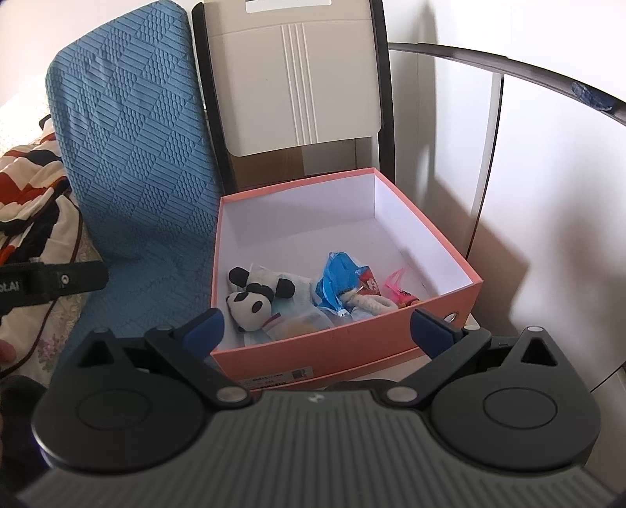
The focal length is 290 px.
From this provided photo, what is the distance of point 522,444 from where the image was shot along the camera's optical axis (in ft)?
0.111

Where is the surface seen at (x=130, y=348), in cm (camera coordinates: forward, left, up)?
(6.8, 5.5, -3.2)

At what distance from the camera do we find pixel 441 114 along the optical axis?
51.4 cm

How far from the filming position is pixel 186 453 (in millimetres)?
37

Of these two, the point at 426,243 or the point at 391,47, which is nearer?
the point at 426,243

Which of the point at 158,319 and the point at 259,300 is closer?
the point at 259,300

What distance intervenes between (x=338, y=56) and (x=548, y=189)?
39.9 centimetres

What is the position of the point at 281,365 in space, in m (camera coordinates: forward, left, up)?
(0.268, 0.037, -0.124)

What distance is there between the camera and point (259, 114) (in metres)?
0.466

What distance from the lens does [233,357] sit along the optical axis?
24.6 centimetres

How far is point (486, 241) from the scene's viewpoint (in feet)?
1.443

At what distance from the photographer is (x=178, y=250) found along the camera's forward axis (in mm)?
569

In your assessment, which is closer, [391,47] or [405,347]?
[405,347]

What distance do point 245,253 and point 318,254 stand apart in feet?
0.472

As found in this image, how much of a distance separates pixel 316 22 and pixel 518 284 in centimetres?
54.8

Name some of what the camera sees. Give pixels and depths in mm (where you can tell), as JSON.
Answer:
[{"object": "little panda toy", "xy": [250, 303], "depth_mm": 367}, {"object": "pink box", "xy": [337, 348], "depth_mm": 273}, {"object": "crinkly blue bag", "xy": [339, 283], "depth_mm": 381}, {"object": "pale rope toy", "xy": [368, 303]}]

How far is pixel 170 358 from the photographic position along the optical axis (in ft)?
0.218

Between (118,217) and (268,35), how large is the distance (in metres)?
0.481
